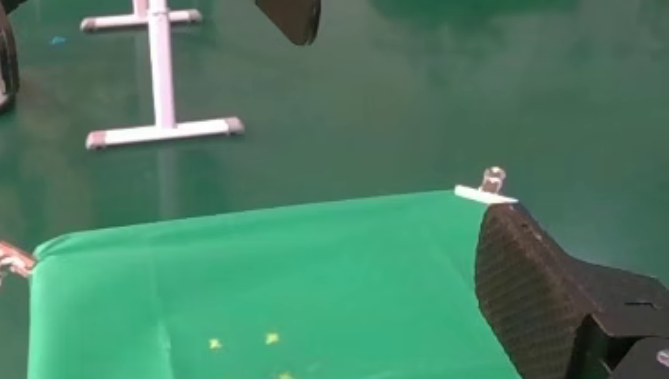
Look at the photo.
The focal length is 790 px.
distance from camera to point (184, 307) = 86.4 centimetres
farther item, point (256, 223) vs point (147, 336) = point (256, 223)
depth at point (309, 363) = 81.2 centimetres
